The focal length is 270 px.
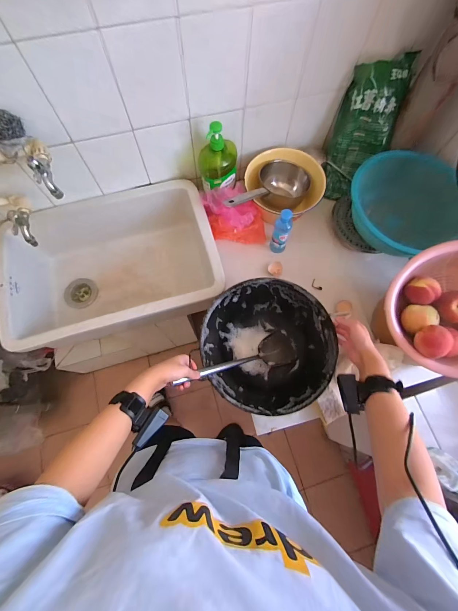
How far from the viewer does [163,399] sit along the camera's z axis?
4.053 feet

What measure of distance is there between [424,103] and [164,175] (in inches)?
28.17

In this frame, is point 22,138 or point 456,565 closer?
point 456,565

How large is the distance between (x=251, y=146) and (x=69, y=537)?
916mm

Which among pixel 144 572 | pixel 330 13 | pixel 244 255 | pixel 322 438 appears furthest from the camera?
pixel 322 438

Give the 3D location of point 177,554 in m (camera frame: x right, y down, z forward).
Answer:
(-0.044, 0.211, 0.227)

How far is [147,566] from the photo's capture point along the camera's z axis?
0.704 feet

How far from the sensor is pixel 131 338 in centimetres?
124.5

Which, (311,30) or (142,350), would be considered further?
(142,350)

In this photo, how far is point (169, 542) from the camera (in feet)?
0.777

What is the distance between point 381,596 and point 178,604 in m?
0.176

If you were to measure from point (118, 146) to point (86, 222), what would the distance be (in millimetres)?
250

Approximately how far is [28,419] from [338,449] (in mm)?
1407

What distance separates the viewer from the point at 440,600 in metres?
0.225

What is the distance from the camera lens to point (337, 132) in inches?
31.04

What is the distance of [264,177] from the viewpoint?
82.2 cm

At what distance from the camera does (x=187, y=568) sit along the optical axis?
0.217 m

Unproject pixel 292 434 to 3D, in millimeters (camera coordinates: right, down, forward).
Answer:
(312, 634, 1313)

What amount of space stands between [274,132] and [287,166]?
0.351ft

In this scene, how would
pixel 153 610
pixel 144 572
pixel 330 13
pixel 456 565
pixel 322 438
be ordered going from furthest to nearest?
pixel 322 438 → pixel 330 13 → pixel 456 565 → pixel 144 572 → pixel 153 610

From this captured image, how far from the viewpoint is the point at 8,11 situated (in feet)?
1.461

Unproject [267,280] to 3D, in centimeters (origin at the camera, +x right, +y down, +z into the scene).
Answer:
(10.1, -6.5, 70.0)
